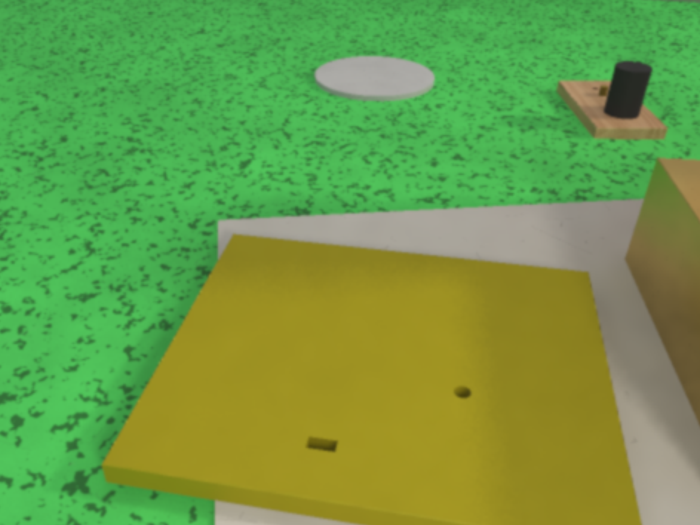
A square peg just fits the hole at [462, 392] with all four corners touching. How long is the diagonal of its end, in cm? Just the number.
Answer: 0.6
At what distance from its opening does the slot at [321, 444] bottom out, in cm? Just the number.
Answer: 0.5
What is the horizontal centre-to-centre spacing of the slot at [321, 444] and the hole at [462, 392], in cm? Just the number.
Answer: 5.8
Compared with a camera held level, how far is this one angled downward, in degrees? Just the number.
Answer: 33
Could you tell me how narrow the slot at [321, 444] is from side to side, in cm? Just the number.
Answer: 0.5
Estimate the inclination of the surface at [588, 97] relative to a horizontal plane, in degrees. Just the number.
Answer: 0
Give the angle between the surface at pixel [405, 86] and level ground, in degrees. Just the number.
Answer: 2
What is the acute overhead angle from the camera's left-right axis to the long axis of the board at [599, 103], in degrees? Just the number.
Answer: 88
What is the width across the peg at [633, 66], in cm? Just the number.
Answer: 2.4
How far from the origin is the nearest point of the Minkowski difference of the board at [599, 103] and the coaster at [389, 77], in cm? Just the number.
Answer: 9.4
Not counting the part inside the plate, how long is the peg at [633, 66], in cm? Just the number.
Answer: 3.2
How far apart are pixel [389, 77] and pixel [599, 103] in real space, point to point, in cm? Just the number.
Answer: 15.9
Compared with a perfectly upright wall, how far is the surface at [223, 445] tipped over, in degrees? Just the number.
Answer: 90
